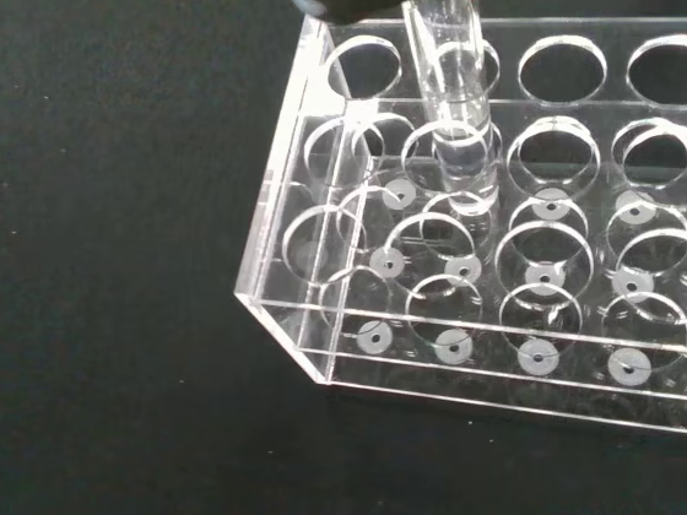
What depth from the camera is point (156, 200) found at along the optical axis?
271mm

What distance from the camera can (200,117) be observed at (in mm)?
282

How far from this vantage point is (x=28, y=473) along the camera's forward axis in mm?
238

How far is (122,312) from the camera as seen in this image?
0.255m

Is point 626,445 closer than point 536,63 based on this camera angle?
Yes

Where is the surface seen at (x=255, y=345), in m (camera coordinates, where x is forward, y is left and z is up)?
(0.240, 0.028, -0.028)

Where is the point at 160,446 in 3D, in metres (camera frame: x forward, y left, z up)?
(0.233, 0.057, -0.059)

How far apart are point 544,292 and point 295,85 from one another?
0.318ft

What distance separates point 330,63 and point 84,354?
0.430 feet

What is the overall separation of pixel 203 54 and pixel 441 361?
0.514ft

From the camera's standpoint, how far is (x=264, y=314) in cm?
17.6

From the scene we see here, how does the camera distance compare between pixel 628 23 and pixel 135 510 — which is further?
pixel 135 510

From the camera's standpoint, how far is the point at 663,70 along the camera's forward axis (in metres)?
0.249

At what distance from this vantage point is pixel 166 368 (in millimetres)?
243

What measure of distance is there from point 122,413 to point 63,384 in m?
0.025

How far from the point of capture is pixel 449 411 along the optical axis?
21.9 centimetres

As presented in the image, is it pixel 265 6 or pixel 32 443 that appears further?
pixel 265 6
